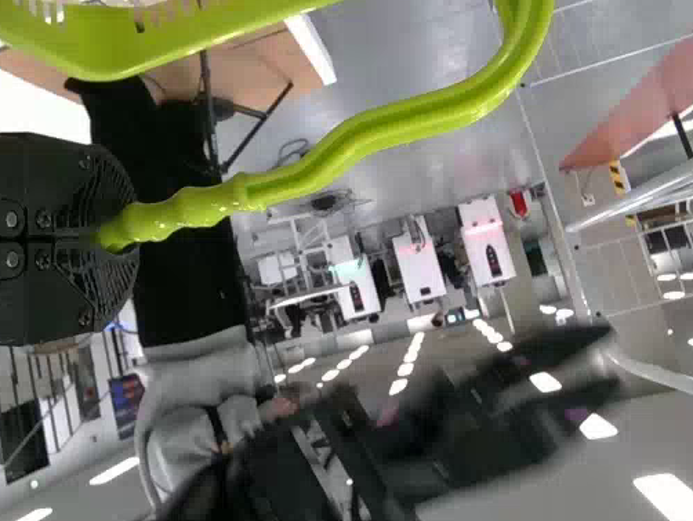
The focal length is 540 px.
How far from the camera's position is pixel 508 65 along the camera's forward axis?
0.662 feet

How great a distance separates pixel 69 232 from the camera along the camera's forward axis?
0.608 ft

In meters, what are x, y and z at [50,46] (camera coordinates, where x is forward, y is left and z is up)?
(0.381, 0.219, 0.158)

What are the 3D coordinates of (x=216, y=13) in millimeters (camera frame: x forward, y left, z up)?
(418, 104, 197)

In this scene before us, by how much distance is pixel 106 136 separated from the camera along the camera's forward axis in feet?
4.698

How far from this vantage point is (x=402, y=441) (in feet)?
1.034

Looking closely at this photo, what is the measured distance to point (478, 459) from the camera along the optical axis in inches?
11.67

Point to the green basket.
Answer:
(156,58)

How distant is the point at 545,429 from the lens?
0.284 meters

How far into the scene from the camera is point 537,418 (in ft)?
0.939

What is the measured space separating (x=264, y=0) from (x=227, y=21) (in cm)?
3.4

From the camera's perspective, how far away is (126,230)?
201 mm
